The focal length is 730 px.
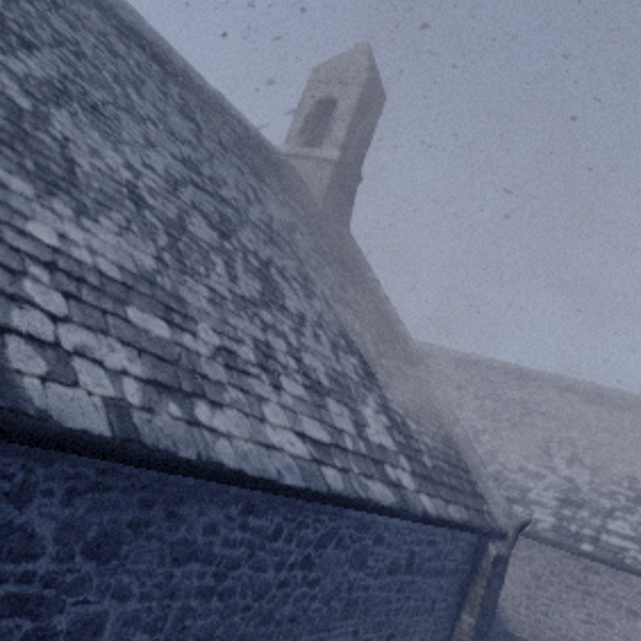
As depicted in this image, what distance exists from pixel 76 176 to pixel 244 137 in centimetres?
777

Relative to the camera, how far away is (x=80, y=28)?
378 inches

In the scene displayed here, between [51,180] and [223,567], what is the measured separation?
3.71 meters

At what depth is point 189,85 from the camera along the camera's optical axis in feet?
42.7

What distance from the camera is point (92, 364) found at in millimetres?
5398

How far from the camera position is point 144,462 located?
5396mm

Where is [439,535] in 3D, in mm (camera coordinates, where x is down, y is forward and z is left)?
(3327, 11428, -1920)

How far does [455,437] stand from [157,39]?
30.8 feet

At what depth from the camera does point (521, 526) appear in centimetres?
1382

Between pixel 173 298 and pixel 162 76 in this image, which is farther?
pixel 162 76

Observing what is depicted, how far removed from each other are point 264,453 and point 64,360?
7.73 ft

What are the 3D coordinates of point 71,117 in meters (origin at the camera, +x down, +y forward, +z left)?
(-2.08, 7.56, 2.47)

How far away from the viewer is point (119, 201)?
739 centimetres

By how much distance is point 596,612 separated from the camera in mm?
20496

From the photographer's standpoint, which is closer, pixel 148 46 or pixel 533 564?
pixel 148 46

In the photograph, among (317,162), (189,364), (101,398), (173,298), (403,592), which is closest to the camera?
(101,398)

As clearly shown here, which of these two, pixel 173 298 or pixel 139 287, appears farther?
pixel 173 298

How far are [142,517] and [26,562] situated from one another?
96 cm

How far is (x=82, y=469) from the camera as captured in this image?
5.19 metres

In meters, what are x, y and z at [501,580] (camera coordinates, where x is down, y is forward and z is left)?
(4.85, 13.66, -3.46)

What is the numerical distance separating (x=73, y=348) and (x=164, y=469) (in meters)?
1.11

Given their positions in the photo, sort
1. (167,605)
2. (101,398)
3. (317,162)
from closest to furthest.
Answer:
(101,398)
(167,605)
(317,162)

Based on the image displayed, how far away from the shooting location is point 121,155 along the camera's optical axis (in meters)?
8.12
